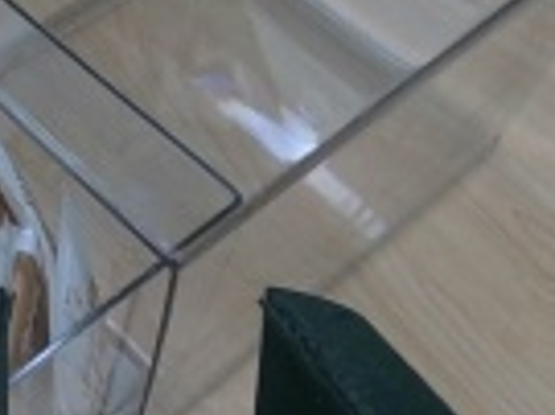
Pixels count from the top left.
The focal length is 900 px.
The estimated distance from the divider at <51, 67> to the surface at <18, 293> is 0.054 m.
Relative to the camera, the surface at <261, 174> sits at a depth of 0.333 m.
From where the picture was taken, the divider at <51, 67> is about 0.202 m away.
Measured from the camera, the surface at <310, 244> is 0.256 m away.
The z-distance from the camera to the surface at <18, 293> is 0.208 m.
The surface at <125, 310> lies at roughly 0.180 m from the camera.
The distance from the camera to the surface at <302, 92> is 0.358 m.
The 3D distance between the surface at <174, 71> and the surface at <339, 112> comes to 0.064 m.
